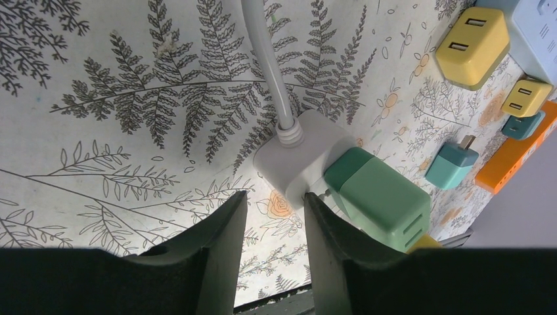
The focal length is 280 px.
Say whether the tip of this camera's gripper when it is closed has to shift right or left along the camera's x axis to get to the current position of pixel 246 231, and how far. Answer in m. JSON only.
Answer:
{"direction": "left", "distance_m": 0.020}

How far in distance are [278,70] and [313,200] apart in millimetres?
58

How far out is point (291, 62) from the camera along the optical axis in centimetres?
13.8

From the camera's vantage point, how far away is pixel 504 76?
0.30 m

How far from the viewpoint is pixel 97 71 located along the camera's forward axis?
95 millimetres

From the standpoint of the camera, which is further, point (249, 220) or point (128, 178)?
point (249, 220)

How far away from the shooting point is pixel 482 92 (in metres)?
0.29

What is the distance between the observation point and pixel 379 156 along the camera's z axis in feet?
0.78

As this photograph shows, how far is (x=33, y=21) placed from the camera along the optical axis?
0.264ft

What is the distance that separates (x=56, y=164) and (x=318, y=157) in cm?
10.7

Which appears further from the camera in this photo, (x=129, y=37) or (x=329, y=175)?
(x=329, y=175)

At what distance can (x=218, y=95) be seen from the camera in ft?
0.41

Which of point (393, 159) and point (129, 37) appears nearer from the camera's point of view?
point (129, 37)

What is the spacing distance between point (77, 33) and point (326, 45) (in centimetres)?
10.6

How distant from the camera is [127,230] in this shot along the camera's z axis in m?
0.14

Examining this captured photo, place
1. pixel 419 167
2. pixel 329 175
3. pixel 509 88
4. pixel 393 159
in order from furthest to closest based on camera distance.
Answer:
pixel 509 88
pixel 419 167
pixel 393 159
pixel 329 175

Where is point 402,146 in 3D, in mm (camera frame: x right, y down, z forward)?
(108, -13, 249)

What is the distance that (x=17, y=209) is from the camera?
10.3cm

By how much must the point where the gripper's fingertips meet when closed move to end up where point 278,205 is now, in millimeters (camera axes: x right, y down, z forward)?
(1, 11, 42)

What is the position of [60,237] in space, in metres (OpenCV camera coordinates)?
(-0.092, 0.032, 0.118)

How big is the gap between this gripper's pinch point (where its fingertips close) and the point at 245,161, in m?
0.03

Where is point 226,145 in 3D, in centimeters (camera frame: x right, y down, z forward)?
(-2.7, -0.8, 14.2)

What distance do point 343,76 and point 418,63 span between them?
7.3cm

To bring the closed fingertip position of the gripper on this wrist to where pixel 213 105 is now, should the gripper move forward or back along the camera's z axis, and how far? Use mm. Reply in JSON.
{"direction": "back", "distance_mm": 23}

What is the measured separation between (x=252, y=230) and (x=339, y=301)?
0.426 feet

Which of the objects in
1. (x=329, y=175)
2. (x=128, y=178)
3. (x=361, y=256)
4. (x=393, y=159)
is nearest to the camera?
(x=361, y=256)

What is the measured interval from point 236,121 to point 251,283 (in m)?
0.15
